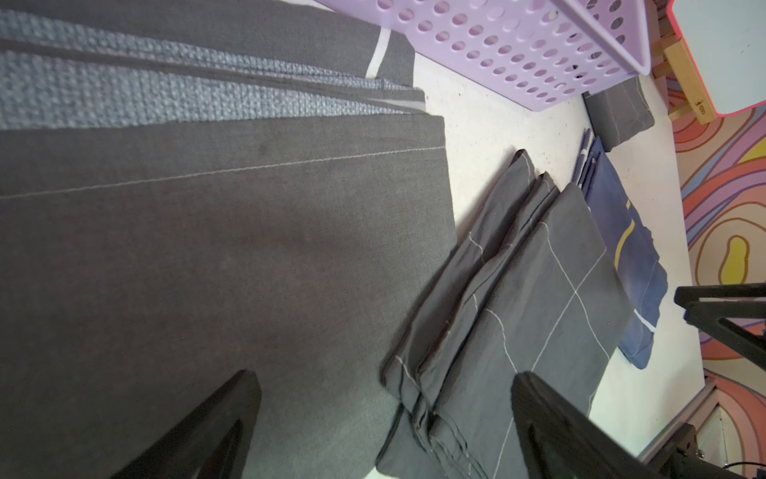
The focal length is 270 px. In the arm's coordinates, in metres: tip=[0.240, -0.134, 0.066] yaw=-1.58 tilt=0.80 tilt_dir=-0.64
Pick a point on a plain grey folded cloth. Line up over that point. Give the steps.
Plain grey folded cloth: pixel (208, 249)
Going straight down, the gripper lands at: (328, 350)
Offset right in the picture ~ -0.058 m
Offset up in the picture ~ 0.047 m
Picture right, in the arm's axes = (cos(yaw), sin(yaw)) = (cos(-1.58), sin(-1.58)) = (-0.009, -1.000)
Picture up, in the arm's axes = (-sin(yaw), cos(yaw)) = (1.000, -0.009)
Move = offset right * picture right + offset up * picture up = -0.058 * (-0.009, -1.000) + 0.047 * (1.000, -0.009) = (0.048, 0.058) m
Goal = tip + move = (0.240, -0.134) + (0.048, 0.058) = (0.288, -0.076) m
Length of the move = sqrt(0.048**2 + 0.058**2) = 0.075 m
Lined up before moving (within 0.02 m)? 0.075 >= 0.02, so no
